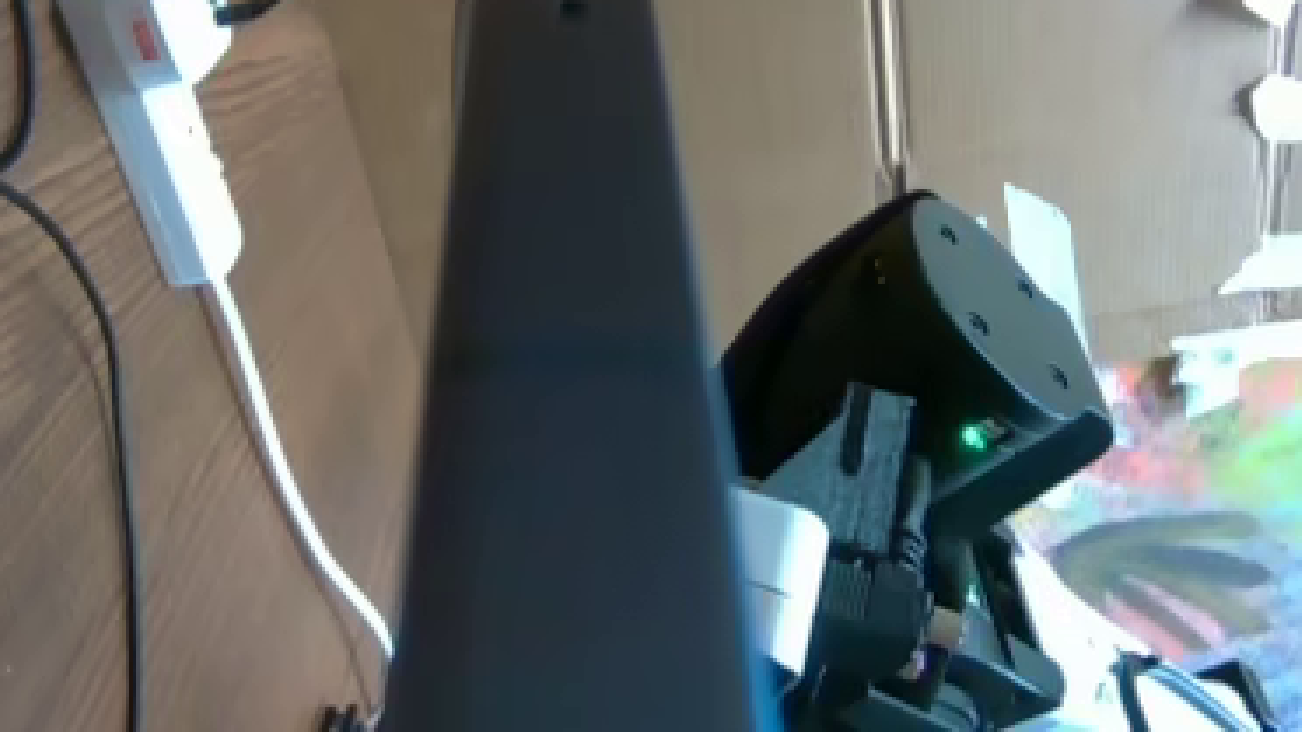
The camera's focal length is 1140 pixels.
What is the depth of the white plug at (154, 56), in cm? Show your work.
Real span ≈ 6.9 cm
Opposite edges: (88, 82), (228, 28)
Span in pixels = √((228 - 88)² + (82 - 28)²) = 150 px
Depth = focal length × real span / span in pixels = 1140 × 6.9 / 150 = 52.4 cm
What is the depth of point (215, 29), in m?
0.534
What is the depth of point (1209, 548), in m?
1.129
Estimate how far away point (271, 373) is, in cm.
68.8
